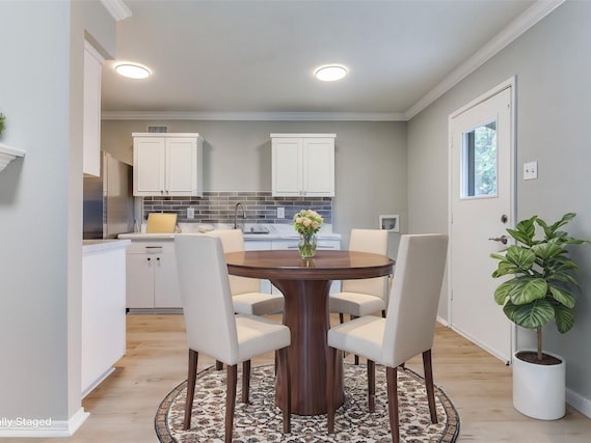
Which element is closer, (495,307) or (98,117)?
(98,117)

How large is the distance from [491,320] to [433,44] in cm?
221

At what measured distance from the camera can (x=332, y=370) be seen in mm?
1798

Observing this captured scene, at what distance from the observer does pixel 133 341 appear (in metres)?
3.15

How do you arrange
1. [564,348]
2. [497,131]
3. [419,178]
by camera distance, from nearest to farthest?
1. [564,348]
2. [497,131]
3. [419,178]

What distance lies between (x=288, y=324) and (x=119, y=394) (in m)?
1.16

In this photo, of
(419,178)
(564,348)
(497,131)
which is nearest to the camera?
(564,348)

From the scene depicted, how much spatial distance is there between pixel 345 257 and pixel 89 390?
5.83ft

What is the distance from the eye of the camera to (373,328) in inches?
72.1

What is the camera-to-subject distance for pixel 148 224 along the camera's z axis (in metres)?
4.52

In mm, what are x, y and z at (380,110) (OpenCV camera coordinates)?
(1074, -1404, 4572)

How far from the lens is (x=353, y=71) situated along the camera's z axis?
3.29 metres

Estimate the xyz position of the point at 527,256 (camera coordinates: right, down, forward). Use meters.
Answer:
(1.25, 0.19, 1.97)

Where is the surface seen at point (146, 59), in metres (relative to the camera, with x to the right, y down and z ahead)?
(-1.26, -1.37, 3.02)

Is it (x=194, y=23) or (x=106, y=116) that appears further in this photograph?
(x=106, y=116)

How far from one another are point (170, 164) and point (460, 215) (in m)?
3.23

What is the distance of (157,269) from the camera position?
13.1 ft

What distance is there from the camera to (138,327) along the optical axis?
140 inches

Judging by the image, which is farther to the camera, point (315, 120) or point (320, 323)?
point (315, 120)

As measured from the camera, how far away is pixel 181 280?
180 centimetres

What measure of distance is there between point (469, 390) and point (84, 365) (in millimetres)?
2340

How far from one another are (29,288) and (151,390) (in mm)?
973

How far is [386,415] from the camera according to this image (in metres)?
1.98
